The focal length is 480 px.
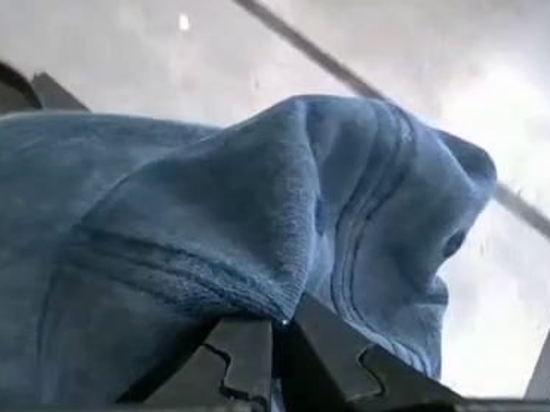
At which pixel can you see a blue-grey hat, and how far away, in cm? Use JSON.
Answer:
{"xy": [165, 249], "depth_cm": 9.8}

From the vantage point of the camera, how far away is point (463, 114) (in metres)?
1.889

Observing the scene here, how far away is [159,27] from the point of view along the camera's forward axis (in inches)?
66.09

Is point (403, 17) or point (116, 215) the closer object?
point (116, 215)

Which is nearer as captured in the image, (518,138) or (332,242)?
(332,242)

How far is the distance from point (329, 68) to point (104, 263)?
70.83 inches

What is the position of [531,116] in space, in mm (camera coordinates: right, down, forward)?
(1003, -351, 1996)

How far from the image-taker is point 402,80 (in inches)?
74.28

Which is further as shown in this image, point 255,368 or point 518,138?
point 518,138

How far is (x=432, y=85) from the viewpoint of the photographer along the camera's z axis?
1.924 m

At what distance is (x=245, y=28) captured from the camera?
1.797 m

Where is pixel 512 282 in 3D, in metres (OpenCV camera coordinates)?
(0.718, 0.234, 1.525)

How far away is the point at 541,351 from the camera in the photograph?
1.425 metres

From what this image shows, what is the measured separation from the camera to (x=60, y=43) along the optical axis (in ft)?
4.970

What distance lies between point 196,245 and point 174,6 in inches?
72.43

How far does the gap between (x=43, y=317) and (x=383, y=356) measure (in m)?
0.076

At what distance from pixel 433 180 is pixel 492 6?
254.5cm

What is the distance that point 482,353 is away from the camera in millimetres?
1365
